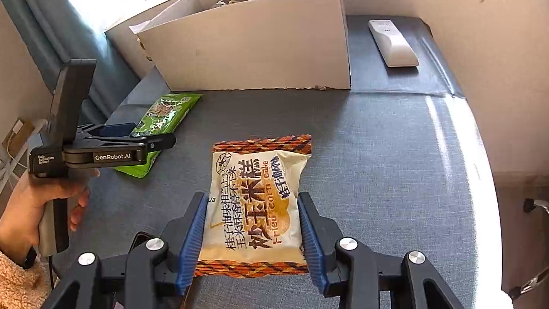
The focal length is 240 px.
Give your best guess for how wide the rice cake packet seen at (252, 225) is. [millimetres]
42

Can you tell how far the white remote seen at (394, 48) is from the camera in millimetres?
246

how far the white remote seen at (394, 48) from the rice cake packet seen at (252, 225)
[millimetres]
280

